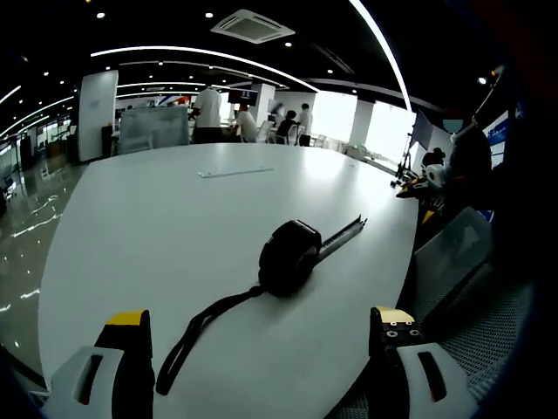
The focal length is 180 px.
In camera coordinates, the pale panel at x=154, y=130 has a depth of 867 mm.
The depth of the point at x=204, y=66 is 3958 mm.
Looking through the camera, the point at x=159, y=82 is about 4019 mm away.
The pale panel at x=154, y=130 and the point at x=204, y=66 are 5352 mm apart.
